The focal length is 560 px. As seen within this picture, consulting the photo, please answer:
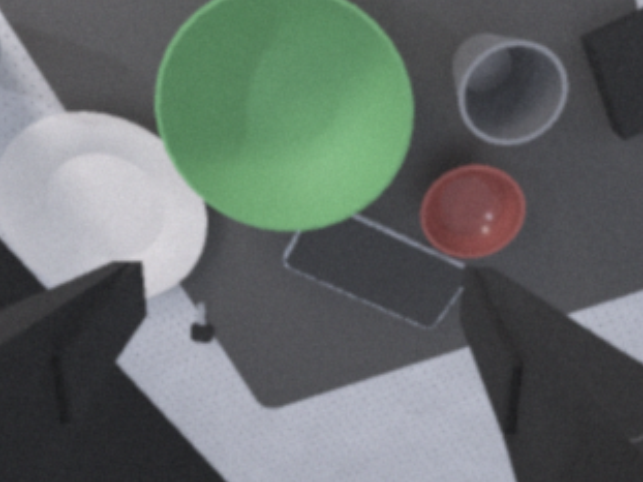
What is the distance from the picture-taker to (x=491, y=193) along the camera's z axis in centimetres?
46.0

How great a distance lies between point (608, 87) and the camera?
391mm

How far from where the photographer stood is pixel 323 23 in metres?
0.382

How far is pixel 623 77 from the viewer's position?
15.23 inches

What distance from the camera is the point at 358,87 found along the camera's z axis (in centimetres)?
41.4

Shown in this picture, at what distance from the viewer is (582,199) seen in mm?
463

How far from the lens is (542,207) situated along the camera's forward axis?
46.9cm

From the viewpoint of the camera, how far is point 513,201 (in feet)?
1.461

